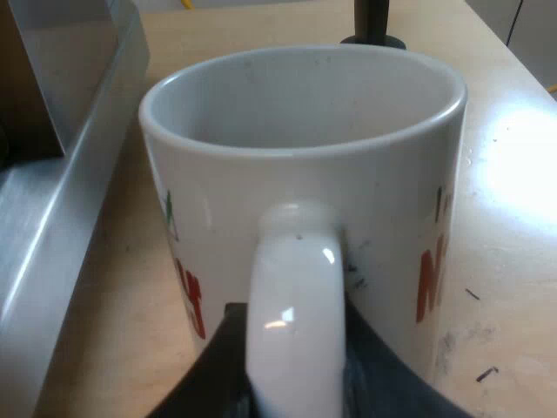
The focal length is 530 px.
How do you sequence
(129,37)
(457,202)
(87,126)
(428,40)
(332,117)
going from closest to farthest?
(332,117), (87,126), (457,202), (129,37), (428,40)

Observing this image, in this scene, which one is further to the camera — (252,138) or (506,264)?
(506,264)

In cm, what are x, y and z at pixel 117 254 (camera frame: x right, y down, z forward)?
(-7.7, 1.7, 24.6)

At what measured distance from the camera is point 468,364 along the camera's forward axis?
194 millimetres

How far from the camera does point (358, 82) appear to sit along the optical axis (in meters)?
0.166

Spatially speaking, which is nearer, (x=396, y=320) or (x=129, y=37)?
(x=396, y=320)

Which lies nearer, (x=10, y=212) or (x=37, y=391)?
(x=37, y=391)

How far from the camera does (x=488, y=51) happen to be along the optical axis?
401 millimetres

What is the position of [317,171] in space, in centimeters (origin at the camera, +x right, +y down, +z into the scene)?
(0.6, -1.0, 11.2)

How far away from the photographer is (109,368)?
7.82 inches

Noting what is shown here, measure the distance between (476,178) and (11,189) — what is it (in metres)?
0.217

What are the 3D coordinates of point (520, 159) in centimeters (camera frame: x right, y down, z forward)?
(12.8, -3.2, 29.2)

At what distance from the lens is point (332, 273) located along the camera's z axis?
96mm

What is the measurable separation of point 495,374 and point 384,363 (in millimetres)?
130

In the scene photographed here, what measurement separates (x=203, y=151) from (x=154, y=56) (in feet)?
1.090

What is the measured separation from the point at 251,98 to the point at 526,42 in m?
0.972

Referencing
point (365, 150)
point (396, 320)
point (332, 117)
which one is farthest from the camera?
point (332, 117)

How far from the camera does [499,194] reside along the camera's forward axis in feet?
0.885

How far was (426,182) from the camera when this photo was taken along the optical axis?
0.127 metres

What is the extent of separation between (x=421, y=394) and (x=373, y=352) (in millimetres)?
14

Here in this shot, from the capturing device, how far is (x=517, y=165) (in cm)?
28.8

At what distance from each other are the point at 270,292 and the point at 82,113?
0.174 m

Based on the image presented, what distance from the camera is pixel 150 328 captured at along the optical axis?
0.212m
